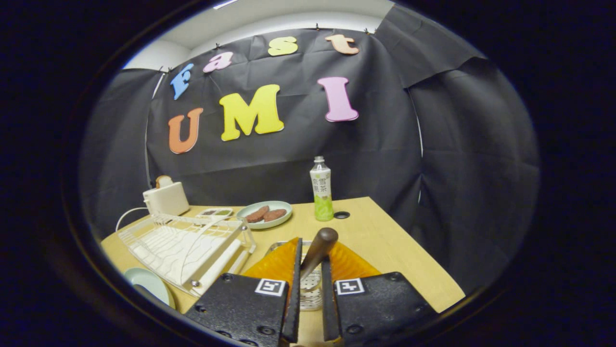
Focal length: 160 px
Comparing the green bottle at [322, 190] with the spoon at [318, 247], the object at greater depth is the green bottle.
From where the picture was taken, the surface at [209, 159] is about 701mm away.
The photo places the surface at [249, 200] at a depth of 739mm.
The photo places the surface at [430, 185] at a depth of 628mm.
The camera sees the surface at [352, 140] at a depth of 702mm.
